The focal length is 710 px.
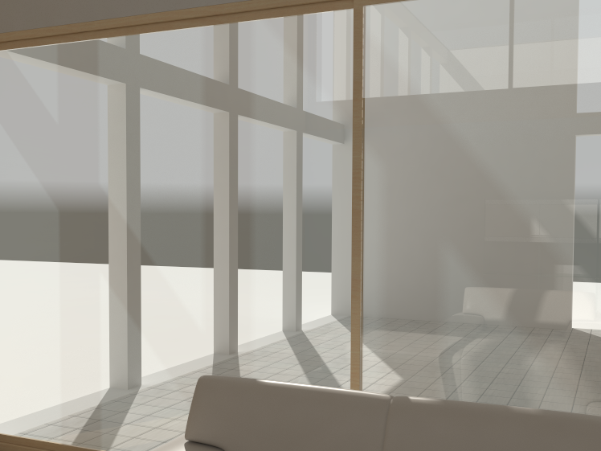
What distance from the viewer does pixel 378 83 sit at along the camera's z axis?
358cm

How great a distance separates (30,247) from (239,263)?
152 cm

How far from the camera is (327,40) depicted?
12.2 ft

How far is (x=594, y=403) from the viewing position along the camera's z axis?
10.4 feet

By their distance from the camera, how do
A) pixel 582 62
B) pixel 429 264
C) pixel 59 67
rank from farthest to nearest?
pixel 59 67, pixel 429 264, pixel 582 62

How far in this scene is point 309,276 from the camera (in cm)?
376

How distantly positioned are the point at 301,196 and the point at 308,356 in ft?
2.79

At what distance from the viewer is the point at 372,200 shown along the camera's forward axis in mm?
3595

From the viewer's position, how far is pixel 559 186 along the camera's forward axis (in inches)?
127

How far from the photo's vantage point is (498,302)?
3.34 m

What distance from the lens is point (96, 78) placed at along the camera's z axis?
433cm

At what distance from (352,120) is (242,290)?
1.10 meters

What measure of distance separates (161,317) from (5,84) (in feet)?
6.12

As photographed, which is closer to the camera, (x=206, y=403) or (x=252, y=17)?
(x=206, y=403)

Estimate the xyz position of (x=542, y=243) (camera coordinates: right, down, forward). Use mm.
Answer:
(1113, 81, 3259)

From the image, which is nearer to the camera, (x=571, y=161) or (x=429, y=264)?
(x=571, y=161)

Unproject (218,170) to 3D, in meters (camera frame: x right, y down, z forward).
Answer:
(-0.45, -0.30, 3.99)

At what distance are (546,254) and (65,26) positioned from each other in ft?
10.2

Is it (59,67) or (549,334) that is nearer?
(549,334)

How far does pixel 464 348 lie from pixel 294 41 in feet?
5.92

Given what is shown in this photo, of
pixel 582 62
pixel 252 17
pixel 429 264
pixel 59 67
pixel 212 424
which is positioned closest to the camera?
pixel 212 424

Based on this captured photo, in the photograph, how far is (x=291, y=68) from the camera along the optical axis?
150 inches

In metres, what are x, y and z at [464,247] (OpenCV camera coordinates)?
(0.78, 0.10, 3.41)
